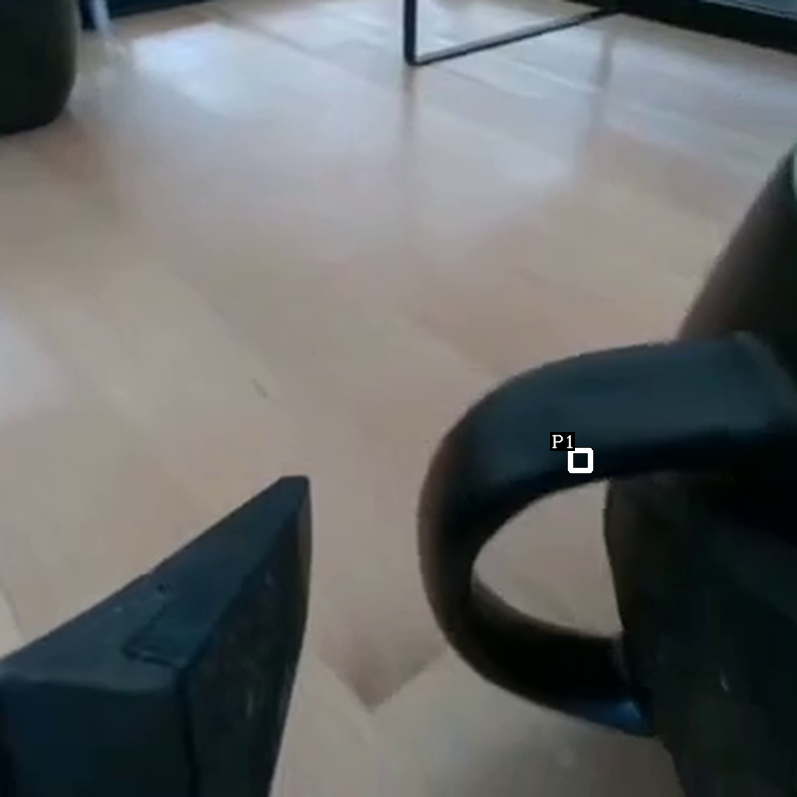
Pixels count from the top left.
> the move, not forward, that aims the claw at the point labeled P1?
Just 0.3 inches right and 0.8 inches up.
